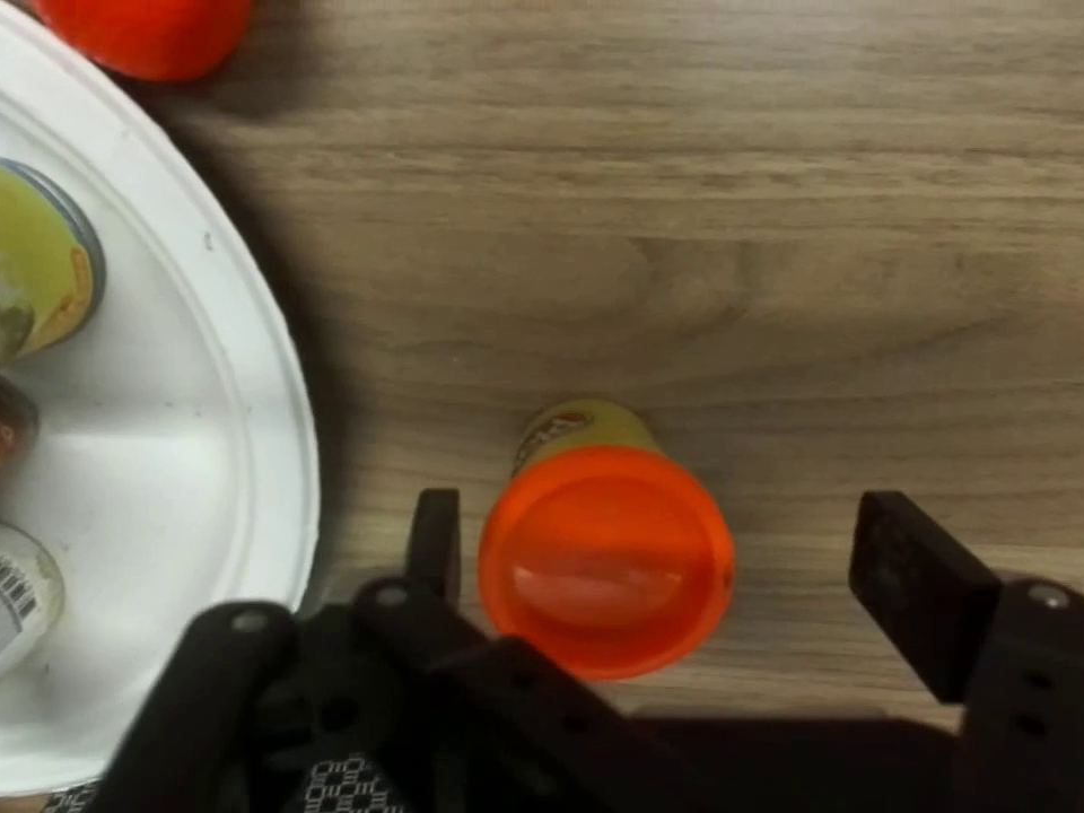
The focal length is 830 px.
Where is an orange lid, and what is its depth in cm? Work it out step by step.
Pixel: (605, 557)
Edges: (501, 497), (717, 621)
Apparent size = √((717 - 501)² + (621 - 497)²) = 249 px
Real size ≈ 4.8 cm
Depth = focal length × real size / apparent size = 830 × 4.8 / 249 = 16.0 cm
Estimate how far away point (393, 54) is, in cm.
18.3
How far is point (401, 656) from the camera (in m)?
0.104
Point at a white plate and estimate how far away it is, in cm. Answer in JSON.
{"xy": [164, 483], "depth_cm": 21.8}
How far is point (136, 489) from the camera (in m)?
0.219
